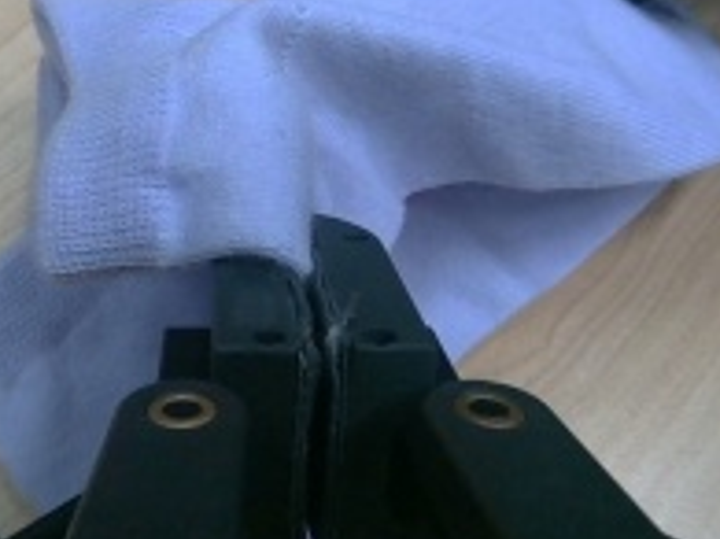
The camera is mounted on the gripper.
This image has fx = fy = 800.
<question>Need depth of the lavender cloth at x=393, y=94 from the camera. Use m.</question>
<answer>The distance between the lens and the lavender cloth at x=393, y=94 is 0.120 meters.</answer>
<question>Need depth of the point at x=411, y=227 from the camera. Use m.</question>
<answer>The distance between the lens and the point at x=411, y=227 is 0.163 meters.</answer>
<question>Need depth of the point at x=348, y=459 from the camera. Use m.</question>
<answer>The distance between the lens and the point at x=348, y=459 is 0.080 meters.</answer>
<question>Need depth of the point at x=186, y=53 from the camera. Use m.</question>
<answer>The distance between the lens and the point at x=186, y=53 is 0.099 meters.</answer>
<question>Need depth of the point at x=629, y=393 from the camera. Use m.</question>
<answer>The distance between the lens and the point at x=629, y=393 is 0.167 meters.</answer>
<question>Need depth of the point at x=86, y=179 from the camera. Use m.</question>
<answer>The distance between the lens and the point at x=86, y=179 is 0.092 meters.</answer>
